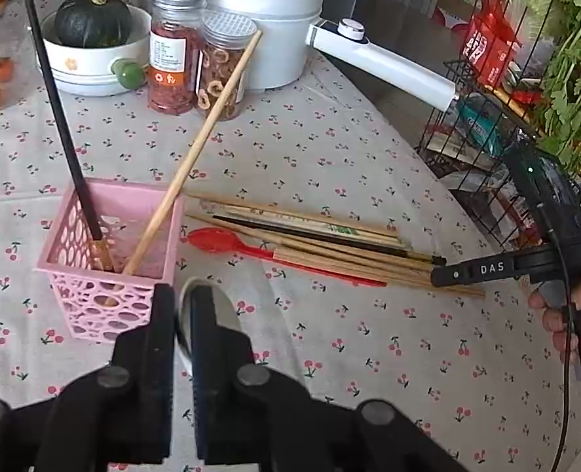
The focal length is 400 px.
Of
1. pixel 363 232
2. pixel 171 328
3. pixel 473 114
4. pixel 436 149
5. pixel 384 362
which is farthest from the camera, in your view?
pixel 436 149

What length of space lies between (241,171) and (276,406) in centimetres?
36.2

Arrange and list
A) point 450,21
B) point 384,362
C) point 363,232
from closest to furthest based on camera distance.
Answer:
1. point 384,362
2. point 363,232
3. point 450,21

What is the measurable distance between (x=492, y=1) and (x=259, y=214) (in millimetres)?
459

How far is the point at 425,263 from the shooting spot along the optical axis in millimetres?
405

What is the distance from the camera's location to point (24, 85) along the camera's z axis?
40.8cm

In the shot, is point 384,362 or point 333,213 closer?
point 384,362

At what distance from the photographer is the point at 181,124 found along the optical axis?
44.1cm

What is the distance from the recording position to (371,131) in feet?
1.757

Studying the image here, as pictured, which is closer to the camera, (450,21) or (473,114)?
(473,114)

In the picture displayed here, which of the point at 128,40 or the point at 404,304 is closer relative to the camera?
the point at 404,304

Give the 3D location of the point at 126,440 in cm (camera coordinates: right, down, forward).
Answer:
(-2.9, 4.0, 6.6)

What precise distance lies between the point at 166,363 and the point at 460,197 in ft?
2.159

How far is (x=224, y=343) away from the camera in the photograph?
94 mm

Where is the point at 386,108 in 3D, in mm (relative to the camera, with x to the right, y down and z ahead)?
(314, -382, 1198)

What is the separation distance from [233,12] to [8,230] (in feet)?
1.101

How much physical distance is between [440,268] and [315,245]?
124 millimetres

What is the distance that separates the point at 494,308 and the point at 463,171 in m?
0.308

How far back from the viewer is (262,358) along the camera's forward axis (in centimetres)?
29.8

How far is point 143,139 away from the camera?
0.408m

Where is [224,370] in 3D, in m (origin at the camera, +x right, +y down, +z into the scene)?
(-0.013, 0.029, 0.084)

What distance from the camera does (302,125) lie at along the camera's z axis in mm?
502

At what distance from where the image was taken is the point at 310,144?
0.480 metres
